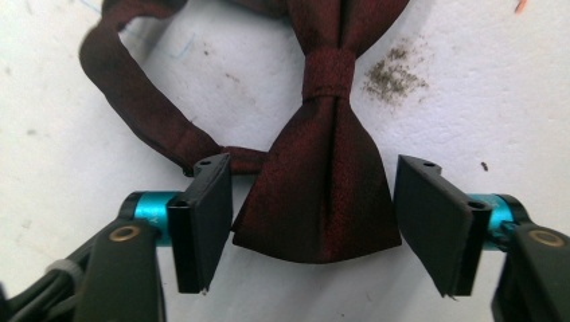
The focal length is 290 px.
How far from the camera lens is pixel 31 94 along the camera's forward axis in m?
0.13

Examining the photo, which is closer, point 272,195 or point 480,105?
point 272,195

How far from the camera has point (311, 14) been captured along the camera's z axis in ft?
0.31

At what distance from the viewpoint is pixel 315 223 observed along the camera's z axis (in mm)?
96

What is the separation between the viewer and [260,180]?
9.2 cm

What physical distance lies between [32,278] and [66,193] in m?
0.04

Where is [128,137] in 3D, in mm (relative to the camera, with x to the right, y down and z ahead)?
(-67, -10, 125)

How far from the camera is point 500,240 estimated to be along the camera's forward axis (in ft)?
0.22

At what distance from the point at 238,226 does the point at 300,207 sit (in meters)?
0.02

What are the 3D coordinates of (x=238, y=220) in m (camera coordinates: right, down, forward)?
(-0.013, 0.017, 0.083)

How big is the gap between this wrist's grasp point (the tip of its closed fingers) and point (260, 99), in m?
0.04

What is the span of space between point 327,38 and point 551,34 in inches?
3.49

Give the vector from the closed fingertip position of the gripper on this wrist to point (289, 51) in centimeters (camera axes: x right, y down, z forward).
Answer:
(-0.8, -5.2, 0.6)

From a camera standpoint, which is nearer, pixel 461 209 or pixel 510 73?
pixel 461 209

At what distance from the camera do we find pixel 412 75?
0.373ft

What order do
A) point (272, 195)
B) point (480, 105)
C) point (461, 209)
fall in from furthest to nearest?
1. point (480, 105)
2. point (272, 195)
3. point (461, 209)

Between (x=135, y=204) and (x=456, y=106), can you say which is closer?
(x=135, y=204)

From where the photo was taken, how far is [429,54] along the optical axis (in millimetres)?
113

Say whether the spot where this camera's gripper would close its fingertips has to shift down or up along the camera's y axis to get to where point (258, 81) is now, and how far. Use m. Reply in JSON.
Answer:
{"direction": "up", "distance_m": 0.040}

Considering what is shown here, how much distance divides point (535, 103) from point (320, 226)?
0.306ft

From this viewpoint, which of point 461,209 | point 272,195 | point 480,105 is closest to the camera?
point 461,209

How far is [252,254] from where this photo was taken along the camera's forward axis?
4.55 inches

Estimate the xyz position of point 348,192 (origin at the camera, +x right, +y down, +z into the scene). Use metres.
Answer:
(0.021, 0.010, 0.095)

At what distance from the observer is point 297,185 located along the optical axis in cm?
9.1

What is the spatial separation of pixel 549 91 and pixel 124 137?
0.17 m

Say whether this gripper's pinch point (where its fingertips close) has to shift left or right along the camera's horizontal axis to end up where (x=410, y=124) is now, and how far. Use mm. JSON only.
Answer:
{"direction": "right", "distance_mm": 39}

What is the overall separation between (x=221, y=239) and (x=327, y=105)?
0.05 meters
